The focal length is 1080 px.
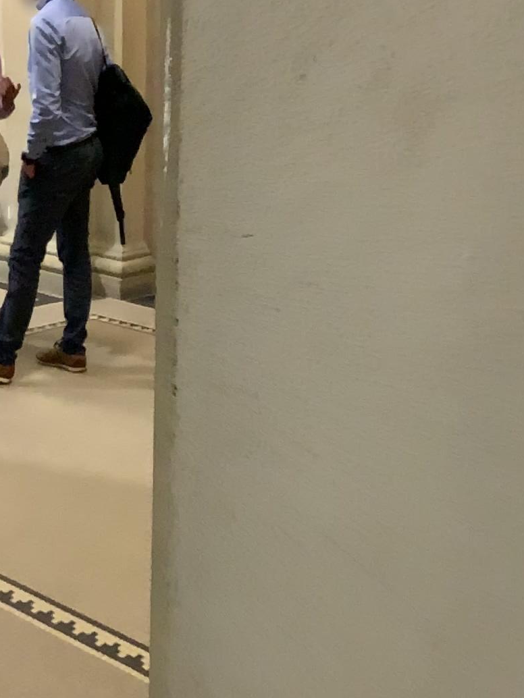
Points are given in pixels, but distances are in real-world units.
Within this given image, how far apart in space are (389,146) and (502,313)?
103mm

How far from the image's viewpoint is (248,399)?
65 centimetres

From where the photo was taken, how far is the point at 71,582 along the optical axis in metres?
2.89

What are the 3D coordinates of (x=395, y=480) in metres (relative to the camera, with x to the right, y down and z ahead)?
(0.07, 0.07, 0.60)

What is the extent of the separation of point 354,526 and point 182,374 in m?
0.17

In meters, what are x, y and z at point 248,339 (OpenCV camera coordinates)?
(-0.01, -0.01, 0.64)

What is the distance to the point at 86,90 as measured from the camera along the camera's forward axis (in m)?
4.39

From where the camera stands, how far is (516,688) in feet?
1.89

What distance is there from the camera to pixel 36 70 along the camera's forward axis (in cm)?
440

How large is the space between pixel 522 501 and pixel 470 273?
118 mm

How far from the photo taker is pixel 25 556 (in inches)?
119

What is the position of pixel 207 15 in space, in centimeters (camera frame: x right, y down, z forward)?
(-3, -18, 62)

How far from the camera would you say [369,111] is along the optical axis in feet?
1.87

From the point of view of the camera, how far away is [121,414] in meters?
4.25

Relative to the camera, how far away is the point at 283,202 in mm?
609
